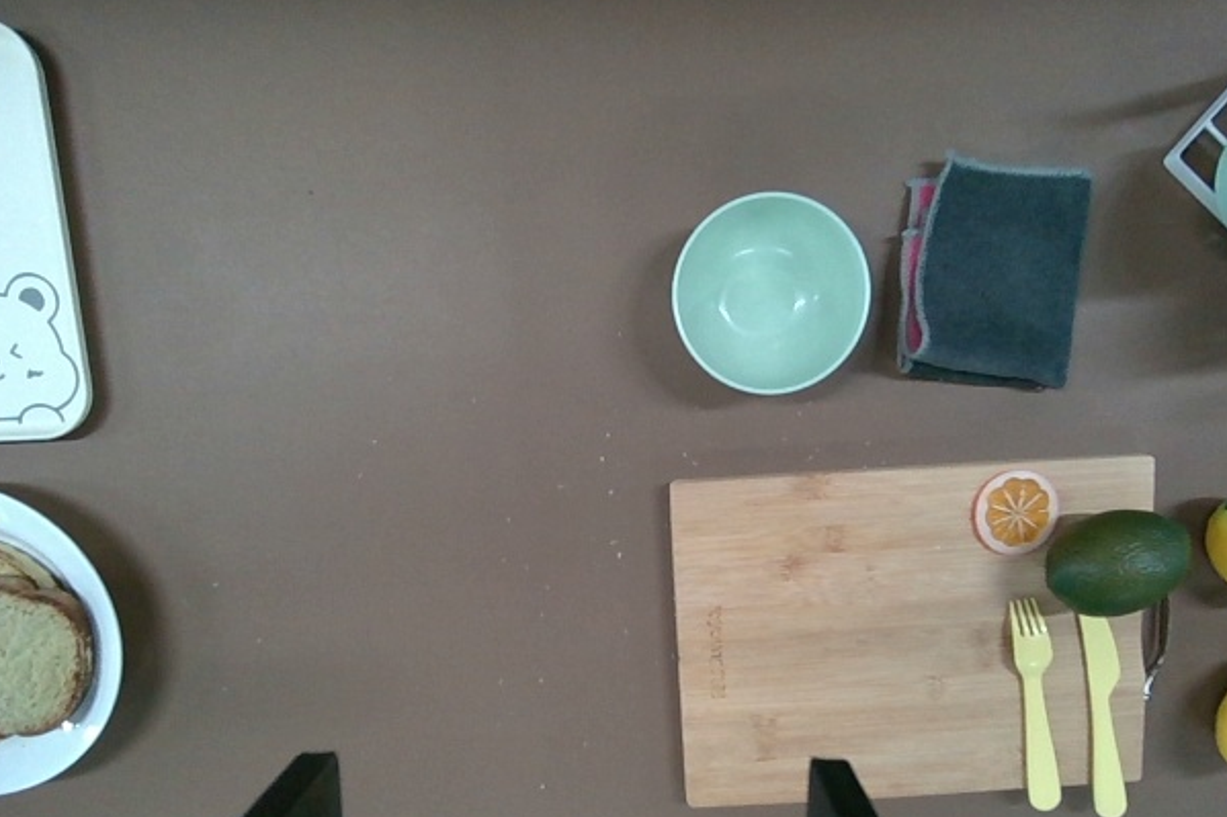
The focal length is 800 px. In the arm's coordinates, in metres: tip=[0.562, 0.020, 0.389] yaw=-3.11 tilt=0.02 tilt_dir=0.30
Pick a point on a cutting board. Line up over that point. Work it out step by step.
Cutting board: pixel (840, 596)
Going straight down, the gripper lands at: (624, 507)
Offset right in the image ≈ 0.148 m
Offset up in the image ≈ -0.062 m
Image right, in the arm's axes = (cos(yaw), sin(yaw)) = (cos(-3.11), sin(-3.11)) = (-1.000, -0.032)
Image up, in the arm's axes = (-sin(yaw), cos(yaw)) = (0.032, -1.000)
Move = offset right · image right + offset up · image up = 0.148 · (-1.000, -0.032) + (-0.062) · (0.032, -1.000) = (-0.150, 0.057) m
New position = tip + move = (0.562, 0.020) + (-0.150, 0.057) = (0.412, 0.077) m
Distance to move = √((-0.150)² + 0.057²) = 0.160 m
Lined up before the move (within 0.02 m)? 0.160 ≥ 0.02, so no
